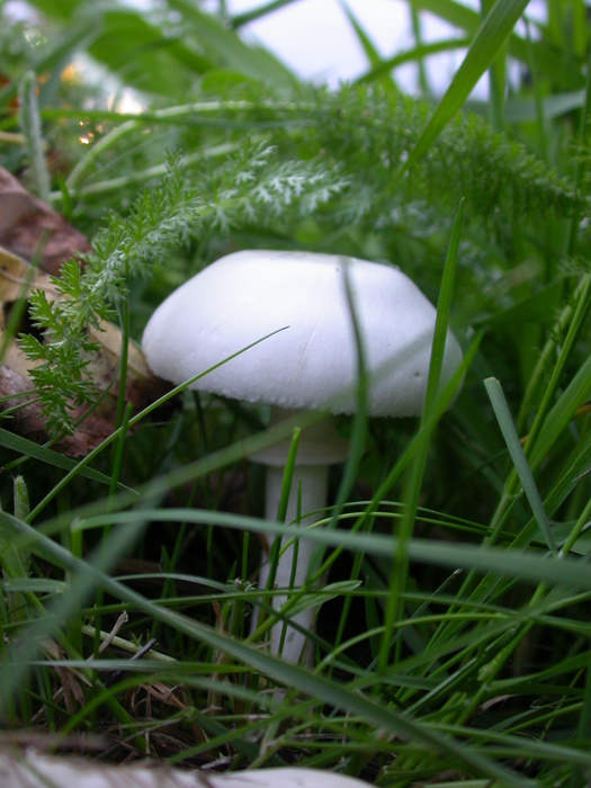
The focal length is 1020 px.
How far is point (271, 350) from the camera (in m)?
0.21
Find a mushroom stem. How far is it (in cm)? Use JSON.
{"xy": [310, 502], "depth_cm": 26.4}
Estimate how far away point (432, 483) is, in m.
0.31
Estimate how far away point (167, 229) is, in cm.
21.4
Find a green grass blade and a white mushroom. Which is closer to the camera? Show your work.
Green grass blade: pixel (518, 457), depth: about 18.6 cm
White mushroom: pixel (298, 359), depth: about 21.4 cm
Depths: 18.6 < 21.4
Answer: green grass blade
